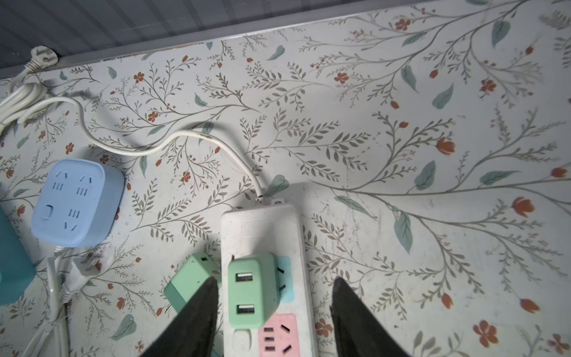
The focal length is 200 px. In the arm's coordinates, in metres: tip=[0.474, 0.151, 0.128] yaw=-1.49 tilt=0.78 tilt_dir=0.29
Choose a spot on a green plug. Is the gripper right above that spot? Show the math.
Green plug: at (251, 290)
Going straight down, the gripper lands at: (293, 265)
Error right in the picture ≈ -0.023 m
Error up in the picture ≈ -0.010 m
Picture right, in the arm's axes = (cos(yaw), sin(yaw)) = (cos(-1.49), sin(-1.49)) = (0.081, -0.997)
Picture up, in the arm's axes = (-sin(yaw), cos(yaw)) = (0.997, 0.081)
Move = error right * picture right + error up * picture up = -0.023 * (0.081, -0.997) + (-0.010) * (0.997, 0.081) = (-0.012, 0.022) m
Goal = tip + move = (0.474, 0.151) + (-0.012, 0.022) = (0.462, 0.173) m
Distance to move = sqrt((-0.012)^2 + 0.022^2) = 0.025 m
Lined up (within 0.02 m)? 0.025 >= 0.02, so no
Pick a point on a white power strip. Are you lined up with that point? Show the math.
White power strip: at (262, 222)
Going straight down, the gripper lands at: (293, 265)
Error right in the picture ≈ -0.027 m
Error up in the picture ≈ 0.034 m
Picture right, in the arm's axes = (cos(yaw), sin(yaw)) = (cos(-1.49), sin(-1.49)) = (0.081, -0.997)
Picture up, in the arm's axes = (-sin(yaw), cos(yaw)) = (0.997, 0.081)
Move = error right * picture right + error up * picture up = -0.027 * (0.081, -0.997) + 0.034 * (0.997, 0.081) = (0.032, 0.030) m
Goal = tip + move = (0.474, 0.151) + (0.032, 0.030) = (0.506, 0.181) m
Distance to move = sqrt(0.032^2 + 0.030^2) = 0.044 m
Lined up (within 0.02 m)? 0.044 >= 0.02, so no
